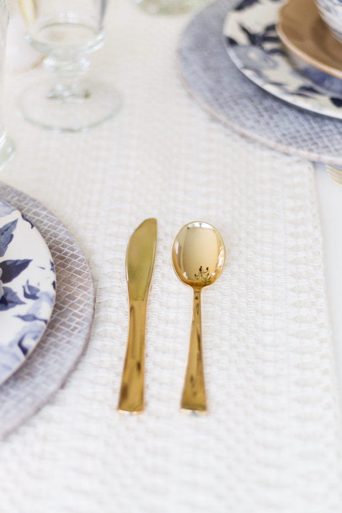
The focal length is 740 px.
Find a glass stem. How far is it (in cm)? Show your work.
Location: (67, 78)
Endpoints: (65, 57), (69, 101)
Size in pixels = sqrt((69 - 65)^2 + (101 - 57)^2) = 44 px
Physical size: about 4.2 cm
Depth = focal length * physical size / size in pixels = 740 * 4.2 / 44 = 70.6 cm
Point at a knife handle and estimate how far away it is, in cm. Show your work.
Location: (134, 361)
Endpoints: (129, 412), (138, 300)
Size in pixels = sqrt((138 - 129)^2 + (412 - 300)^2) = 112 px
Physical size: about 7.3 cm
Depth = focal length * physical size / size in pixels = 740 * 7.3 / 112 = 48.2 cm
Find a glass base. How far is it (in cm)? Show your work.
Location: (69, 105)
Endpoints: (19, 107), (120, 103)
Size in pixels = sqrt((120 - 19)^2 + (107 - 103)^2) = 101 px
Physical size: about 9.8 cm
Depth = focal length * physical size / size in pixels = 740 * 9.8 / 101 = 71.8 cm
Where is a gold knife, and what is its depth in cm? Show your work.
Location: (137, 313)
Endpoints: (129, 412), (145, 220)
Size in pixels = sqrt((145 - 129)^2 + (412 - 220)^2) = 193 px
Physical size: about 13.5 cm
Depth = focal length * physical size / size in pixels = 740 * 13.5 / 193 = 51.8 cm
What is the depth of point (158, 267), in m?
0.553
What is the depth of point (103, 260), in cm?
55.8
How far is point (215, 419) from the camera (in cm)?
46.2
